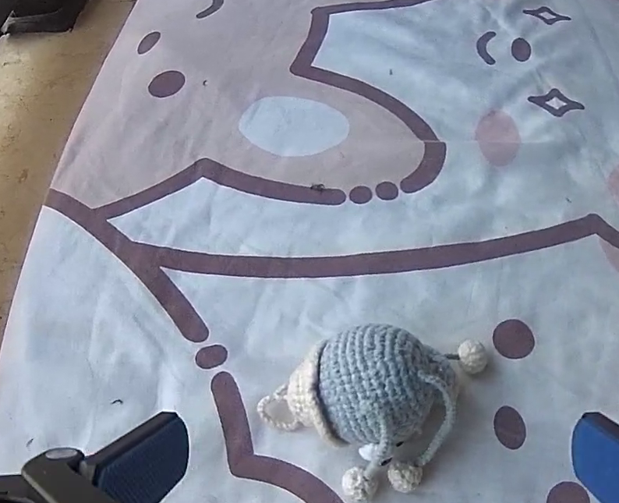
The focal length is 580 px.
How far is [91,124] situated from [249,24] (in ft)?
0.421

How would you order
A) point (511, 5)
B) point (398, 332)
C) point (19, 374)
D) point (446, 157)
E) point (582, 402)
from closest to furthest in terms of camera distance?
point (398, 332), point (582, 402), point (19, 374), point (446, 157), point (511, 5)

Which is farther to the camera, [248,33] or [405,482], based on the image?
[248,33]

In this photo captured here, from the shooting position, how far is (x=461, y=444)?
244 millimetres

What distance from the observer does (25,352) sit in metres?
0.282

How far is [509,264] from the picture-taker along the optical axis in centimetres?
28.7

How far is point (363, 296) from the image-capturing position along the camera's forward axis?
0.282 m

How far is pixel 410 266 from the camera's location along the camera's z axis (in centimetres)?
28.8

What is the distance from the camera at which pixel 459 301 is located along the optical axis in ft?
0.912

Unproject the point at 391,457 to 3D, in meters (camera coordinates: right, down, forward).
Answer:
(0.033, 0.086, 0.231)

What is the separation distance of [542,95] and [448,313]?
172mm

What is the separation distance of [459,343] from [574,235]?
0.094 m

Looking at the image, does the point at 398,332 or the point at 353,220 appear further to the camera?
the point at 353,220

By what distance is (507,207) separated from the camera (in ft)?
0.995

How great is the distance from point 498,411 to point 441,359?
1.80 inches

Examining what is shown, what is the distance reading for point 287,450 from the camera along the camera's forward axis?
0.247m

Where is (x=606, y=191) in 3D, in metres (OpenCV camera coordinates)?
(0.173, -0.037, 0.308)

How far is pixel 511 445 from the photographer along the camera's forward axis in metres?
0.242

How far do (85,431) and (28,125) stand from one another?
0.283 m

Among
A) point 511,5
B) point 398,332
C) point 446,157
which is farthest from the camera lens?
point 511,5

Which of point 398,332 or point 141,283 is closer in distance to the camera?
point 398,332

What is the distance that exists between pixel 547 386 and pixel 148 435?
0.203 metres

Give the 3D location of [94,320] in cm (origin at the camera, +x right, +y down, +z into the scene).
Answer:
(-11.2, 3.4, 28.6)
